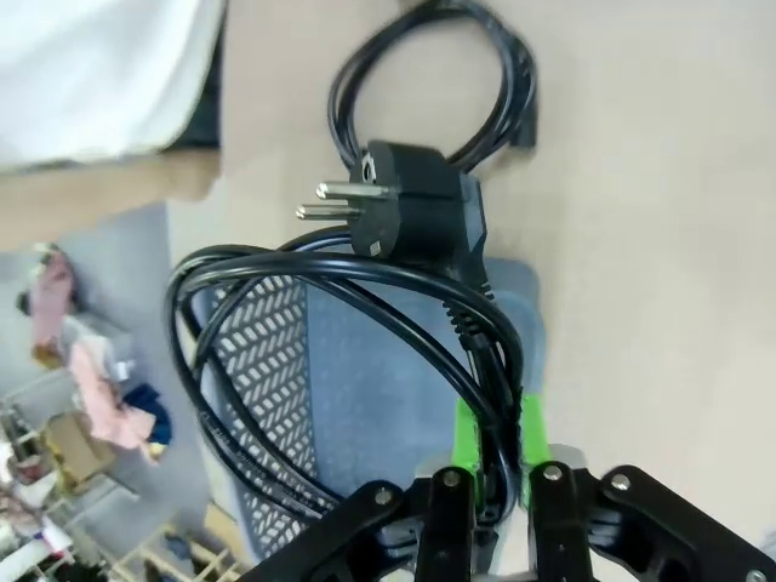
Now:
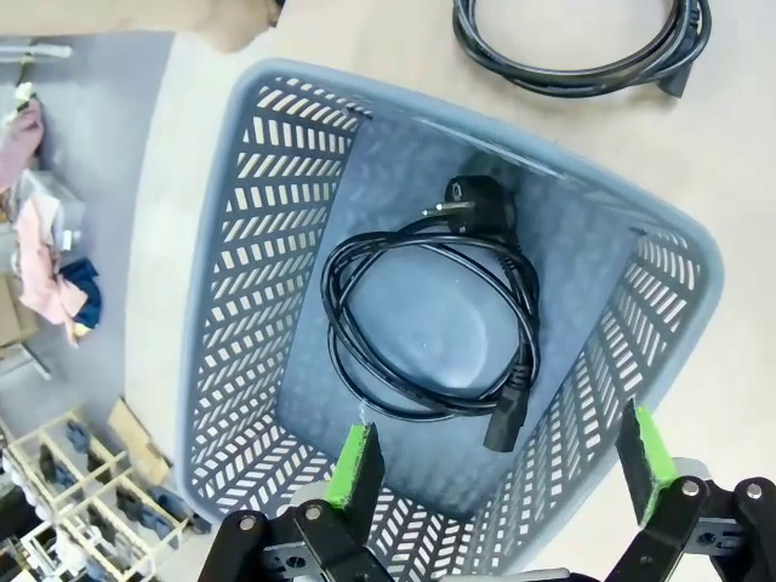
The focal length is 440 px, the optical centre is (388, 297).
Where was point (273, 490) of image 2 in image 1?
hidden
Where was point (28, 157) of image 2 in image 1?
[64, 303]
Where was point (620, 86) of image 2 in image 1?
[473, 165]
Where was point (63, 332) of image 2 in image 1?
[141, 454]
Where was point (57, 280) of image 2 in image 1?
[122, 409]
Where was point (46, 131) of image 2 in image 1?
[75, 276]
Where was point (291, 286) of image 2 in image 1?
[294, 386]
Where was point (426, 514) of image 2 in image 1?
hidden
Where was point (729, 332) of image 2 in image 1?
[655, 323]
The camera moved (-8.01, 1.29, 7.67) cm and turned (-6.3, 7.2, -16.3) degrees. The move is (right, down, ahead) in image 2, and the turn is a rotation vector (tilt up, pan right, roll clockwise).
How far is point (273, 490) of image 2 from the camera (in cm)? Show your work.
Match in image 1: hidden, so can't triangulate
Depth: about 32.2 cm
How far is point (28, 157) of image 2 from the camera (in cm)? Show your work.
Match in image 1: (64, 303)
Lens distortion: too large to triangulate
Depth: about 175.1 cm
